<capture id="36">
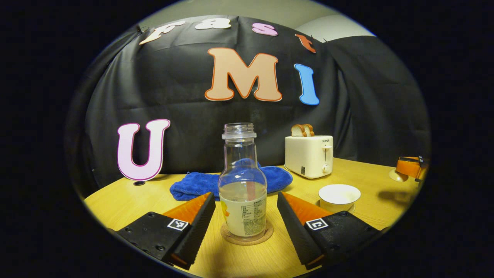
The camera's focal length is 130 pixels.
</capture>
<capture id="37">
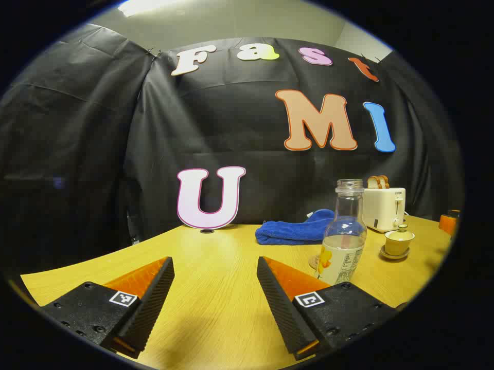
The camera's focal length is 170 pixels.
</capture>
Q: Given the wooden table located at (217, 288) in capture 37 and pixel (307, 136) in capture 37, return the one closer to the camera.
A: The wooden table located at (217, 288) in capture 37, I think.
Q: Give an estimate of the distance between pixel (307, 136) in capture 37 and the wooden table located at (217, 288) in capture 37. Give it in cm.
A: Roughly 67.4 centimeters in a straight line.
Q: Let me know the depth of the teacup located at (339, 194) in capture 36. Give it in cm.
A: It's 17.4 centimeters away.
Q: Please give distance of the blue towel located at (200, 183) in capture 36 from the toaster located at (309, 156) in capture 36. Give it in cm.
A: Roughly 37.0 centimeters in a straight line.
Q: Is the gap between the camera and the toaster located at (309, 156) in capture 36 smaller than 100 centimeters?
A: Yes.
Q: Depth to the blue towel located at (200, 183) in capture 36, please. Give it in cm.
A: It's roughly 31.7 centimeters from the lens.
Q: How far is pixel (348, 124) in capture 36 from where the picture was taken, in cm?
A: I'd say 77.9 centimeters.
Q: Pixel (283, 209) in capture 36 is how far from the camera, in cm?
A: That's 11.1 centimeters.
